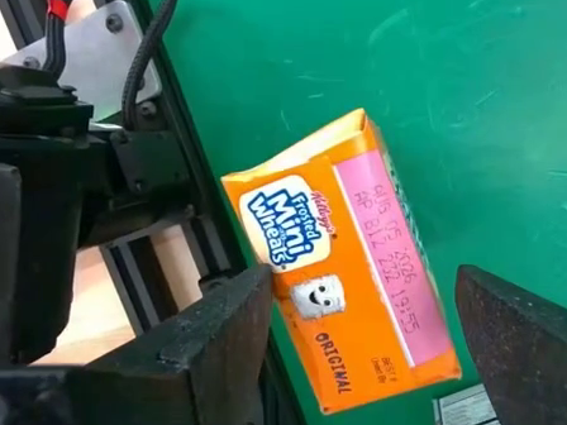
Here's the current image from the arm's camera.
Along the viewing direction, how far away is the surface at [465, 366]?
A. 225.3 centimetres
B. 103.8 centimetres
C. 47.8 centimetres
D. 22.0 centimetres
D.
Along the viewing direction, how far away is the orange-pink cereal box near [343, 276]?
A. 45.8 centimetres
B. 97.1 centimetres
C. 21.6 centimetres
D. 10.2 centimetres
D.
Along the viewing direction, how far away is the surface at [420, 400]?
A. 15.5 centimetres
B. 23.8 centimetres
B.
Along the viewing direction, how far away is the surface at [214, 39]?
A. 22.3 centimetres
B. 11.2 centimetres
A.
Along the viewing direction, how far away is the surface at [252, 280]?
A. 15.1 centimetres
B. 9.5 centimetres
B.
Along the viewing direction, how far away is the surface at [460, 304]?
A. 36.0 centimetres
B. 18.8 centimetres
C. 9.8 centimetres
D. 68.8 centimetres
C.
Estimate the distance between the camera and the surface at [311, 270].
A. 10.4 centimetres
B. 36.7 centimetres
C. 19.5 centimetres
A.
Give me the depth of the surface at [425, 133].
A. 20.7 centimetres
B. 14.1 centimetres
A.
